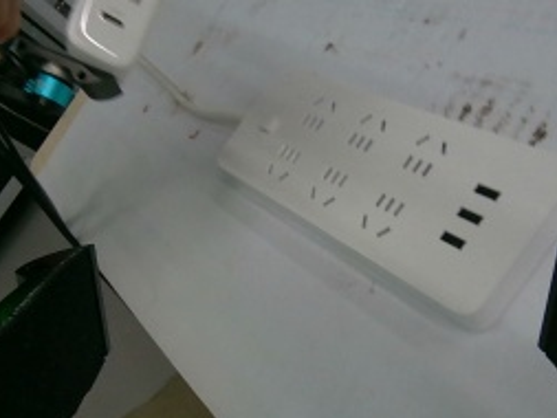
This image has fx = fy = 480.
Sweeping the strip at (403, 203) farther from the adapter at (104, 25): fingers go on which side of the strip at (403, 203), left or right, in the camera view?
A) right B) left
B) left
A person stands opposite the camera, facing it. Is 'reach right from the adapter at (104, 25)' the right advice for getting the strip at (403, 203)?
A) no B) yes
A) no
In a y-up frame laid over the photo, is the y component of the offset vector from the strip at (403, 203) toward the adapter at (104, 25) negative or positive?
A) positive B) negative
A) positive
